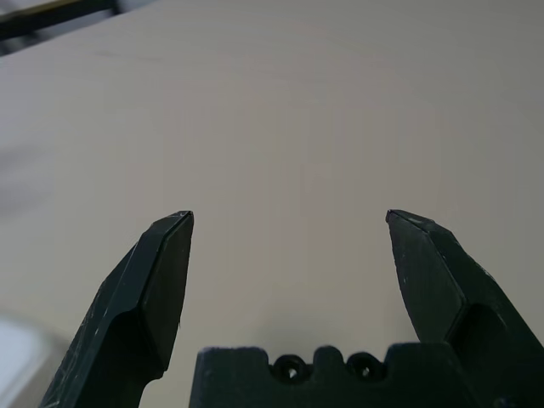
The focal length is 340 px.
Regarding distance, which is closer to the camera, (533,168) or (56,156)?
(533,168)

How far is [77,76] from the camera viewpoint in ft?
1.788

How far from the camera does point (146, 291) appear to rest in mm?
79

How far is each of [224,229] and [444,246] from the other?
0.609ft

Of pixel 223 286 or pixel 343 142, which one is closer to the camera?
pixel 223 286

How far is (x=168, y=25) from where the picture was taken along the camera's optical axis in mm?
758

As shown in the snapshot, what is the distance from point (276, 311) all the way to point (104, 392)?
0.145 m

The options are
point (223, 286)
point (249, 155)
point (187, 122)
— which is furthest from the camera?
point (187, 122)

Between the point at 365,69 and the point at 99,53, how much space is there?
49.5cm

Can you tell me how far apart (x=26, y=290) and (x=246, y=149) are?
0.707 feet

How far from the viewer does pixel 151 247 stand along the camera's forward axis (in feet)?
0.298

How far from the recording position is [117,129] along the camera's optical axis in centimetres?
39.3

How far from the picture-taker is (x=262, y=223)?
26.0 cm

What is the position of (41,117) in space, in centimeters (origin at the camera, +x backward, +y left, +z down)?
(-43.6, 29.4, -11.2)

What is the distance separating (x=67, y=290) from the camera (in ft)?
0.741

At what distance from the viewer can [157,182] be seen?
1.015ft

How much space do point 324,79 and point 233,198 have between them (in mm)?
261

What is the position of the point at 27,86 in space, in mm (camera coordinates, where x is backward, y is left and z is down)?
(-531, 381, -187)

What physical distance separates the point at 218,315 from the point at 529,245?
0.211 metres

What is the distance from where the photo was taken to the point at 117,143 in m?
0.369

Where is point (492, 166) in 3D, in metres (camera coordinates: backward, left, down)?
(-0.289, -0.197, -0.033)

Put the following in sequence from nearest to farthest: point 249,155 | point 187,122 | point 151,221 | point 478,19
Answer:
point 151,221 < point 249,155 < point 187,122 < point 478,19

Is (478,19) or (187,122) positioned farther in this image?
(478,19)
